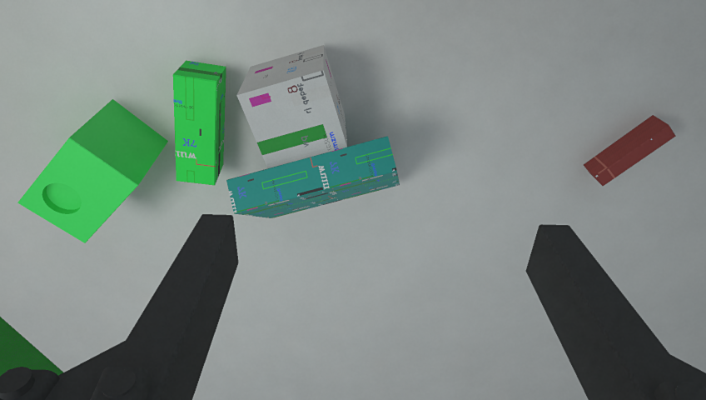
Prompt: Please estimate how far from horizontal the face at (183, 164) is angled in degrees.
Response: 0

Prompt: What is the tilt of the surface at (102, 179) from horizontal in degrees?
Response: 0

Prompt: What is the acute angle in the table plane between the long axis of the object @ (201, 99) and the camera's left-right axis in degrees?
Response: 80

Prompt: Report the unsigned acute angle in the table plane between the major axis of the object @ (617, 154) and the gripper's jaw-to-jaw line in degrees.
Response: 46

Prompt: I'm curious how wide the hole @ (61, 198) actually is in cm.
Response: 2.6

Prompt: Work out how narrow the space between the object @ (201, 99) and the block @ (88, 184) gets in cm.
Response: 1.5

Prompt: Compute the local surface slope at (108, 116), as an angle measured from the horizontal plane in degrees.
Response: 90

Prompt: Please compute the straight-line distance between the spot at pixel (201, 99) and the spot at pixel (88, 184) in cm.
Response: 9.7

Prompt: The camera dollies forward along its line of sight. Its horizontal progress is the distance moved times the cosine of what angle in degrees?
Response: 58

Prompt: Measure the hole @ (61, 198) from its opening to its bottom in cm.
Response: 0.6

